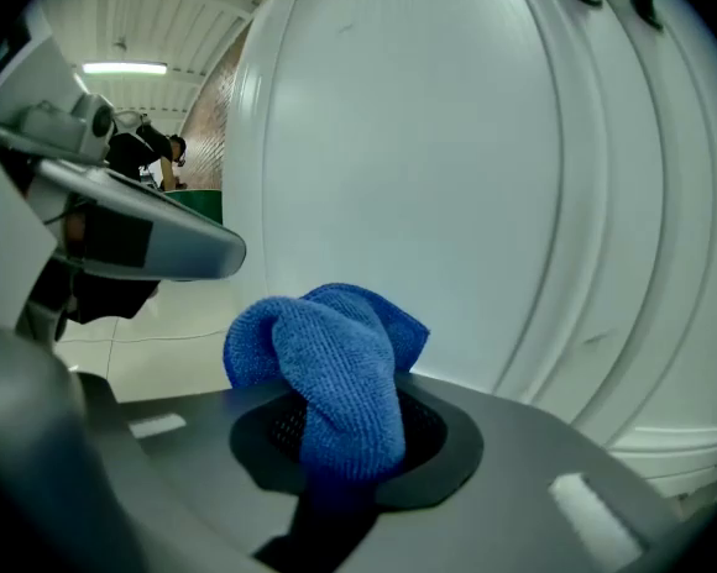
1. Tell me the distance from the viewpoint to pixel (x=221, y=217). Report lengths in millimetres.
948 mm
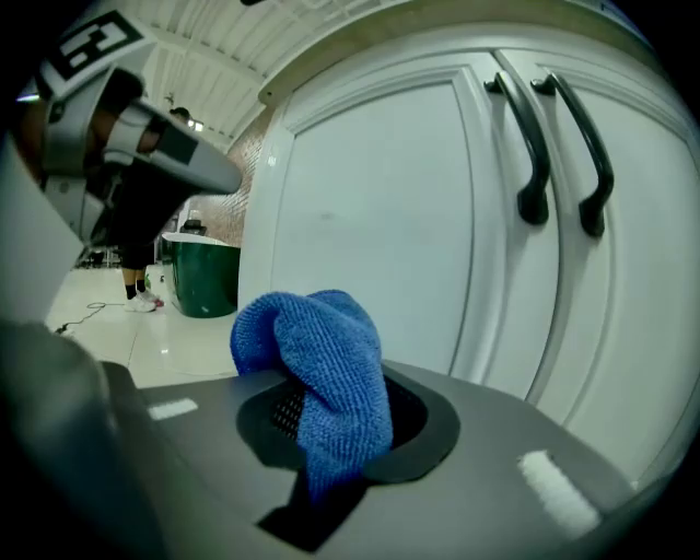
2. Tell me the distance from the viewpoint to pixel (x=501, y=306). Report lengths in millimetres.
68 mm
